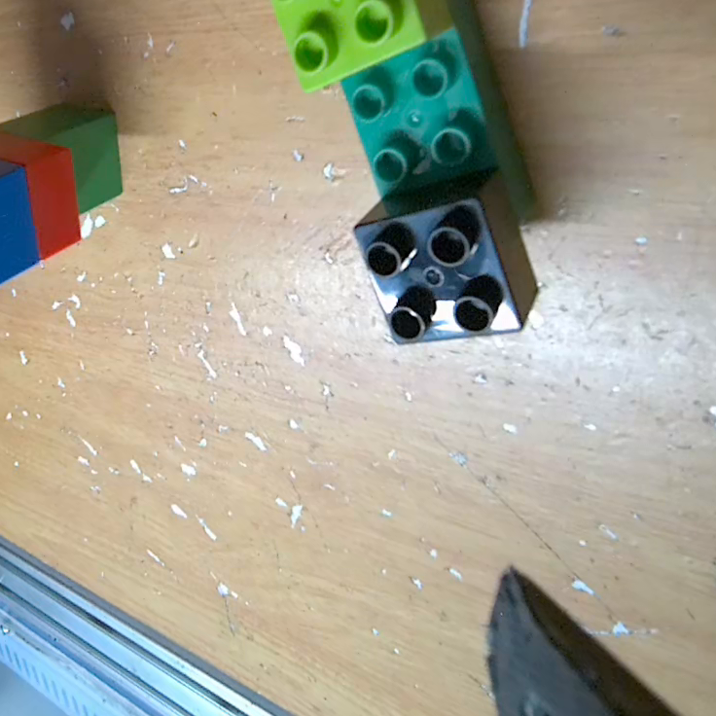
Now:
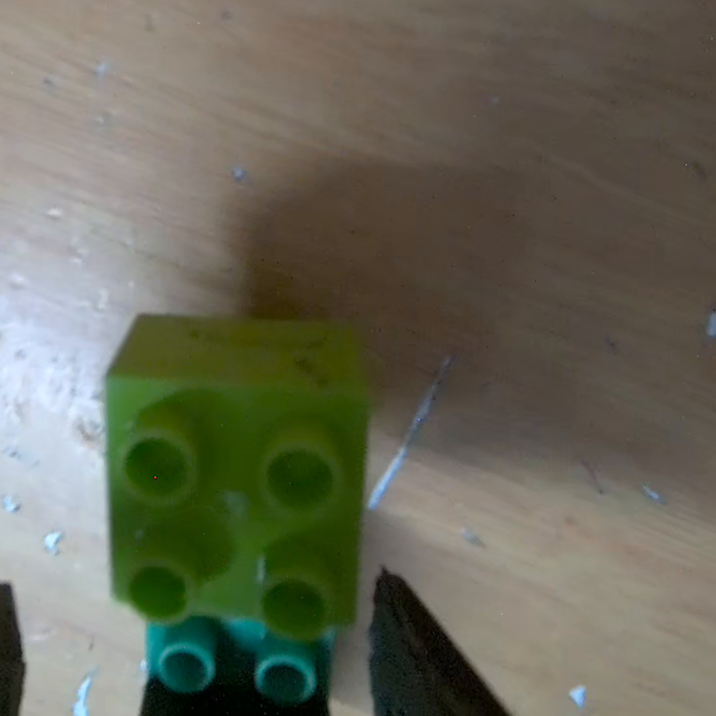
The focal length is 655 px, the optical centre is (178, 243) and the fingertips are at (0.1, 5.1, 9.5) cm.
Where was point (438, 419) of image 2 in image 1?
out of view
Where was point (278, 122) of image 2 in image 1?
out of view
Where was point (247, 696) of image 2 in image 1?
[440, 177]
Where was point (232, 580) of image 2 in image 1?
[348, 42]
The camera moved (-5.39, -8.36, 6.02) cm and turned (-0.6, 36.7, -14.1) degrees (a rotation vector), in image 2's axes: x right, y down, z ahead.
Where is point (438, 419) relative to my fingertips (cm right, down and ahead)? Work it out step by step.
Match in image 1: out of view, so can't triangulate
Depth by eye ≈ 11.3 cm
Right of the camera ≈ 4.5 cm
Down from the camera ≈ 2.8 cm
From the fingertips = (right, down, depth) − fingertips = (4.5, 2.8, 11.3) − (0.1, 5.1, 9.5) = (4.4, -2.3, 1.8) cm
Between the fingers? no
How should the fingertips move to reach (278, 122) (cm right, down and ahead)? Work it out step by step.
Match in image 1: out of view, so can't triangulate
Depth by eye ≈ 10.4 cm
Right of the camera = (x − centre x) × depth ÷ focal length = (278 − 178) × 10.4 ÷ 655 = 1.6 cm
Down from the camera = (y − centre y) × depth ÷ focal length = (122 − 243) × 10.4 ÷ 655 = -1.9 cm
From the fingertips = (right, down, depth) − fingertips = (1.6, -1.9, 10.4) − (0.1, 5.1, 9.5) = (1.5, -7.0, 0.9) cm
Between the fingers? no
